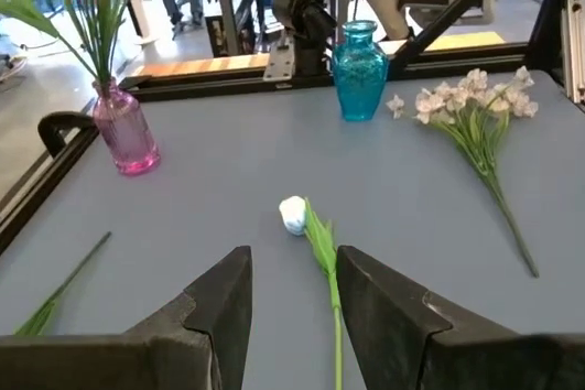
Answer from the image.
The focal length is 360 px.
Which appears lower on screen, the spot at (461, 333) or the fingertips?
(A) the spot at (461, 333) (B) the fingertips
A
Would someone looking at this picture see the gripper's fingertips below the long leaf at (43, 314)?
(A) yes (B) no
B
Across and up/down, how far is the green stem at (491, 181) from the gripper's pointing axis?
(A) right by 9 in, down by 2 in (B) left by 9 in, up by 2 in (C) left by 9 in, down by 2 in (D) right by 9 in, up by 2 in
A
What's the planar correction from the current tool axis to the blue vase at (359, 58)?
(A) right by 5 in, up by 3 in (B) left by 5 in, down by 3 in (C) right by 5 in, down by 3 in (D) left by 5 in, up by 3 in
A
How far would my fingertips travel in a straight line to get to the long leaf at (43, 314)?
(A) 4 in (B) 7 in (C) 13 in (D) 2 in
C
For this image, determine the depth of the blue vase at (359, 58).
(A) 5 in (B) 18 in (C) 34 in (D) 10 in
B
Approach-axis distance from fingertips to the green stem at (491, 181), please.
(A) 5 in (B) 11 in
B
